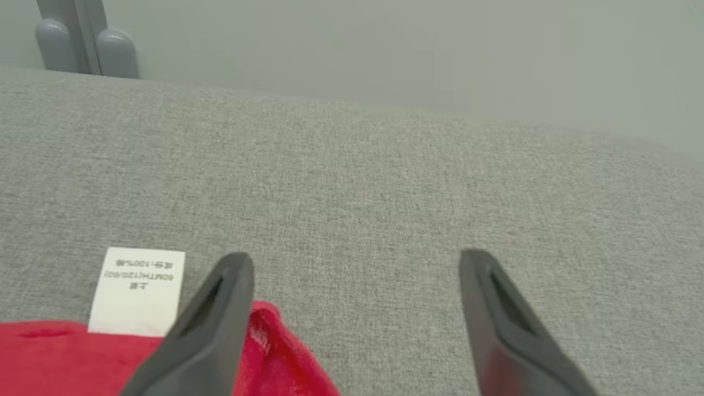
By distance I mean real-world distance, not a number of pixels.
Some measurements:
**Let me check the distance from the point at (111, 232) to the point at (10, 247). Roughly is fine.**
roughly 4 centimetres

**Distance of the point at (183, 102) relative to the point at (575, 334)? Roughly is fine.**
roughly 23 centimetres

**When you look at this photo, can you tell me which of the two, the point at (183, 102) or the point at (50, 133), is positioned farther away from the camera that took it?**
the point at (183, 102)

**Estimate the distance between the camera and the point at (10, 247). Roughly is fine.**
roughly 19 centimetres

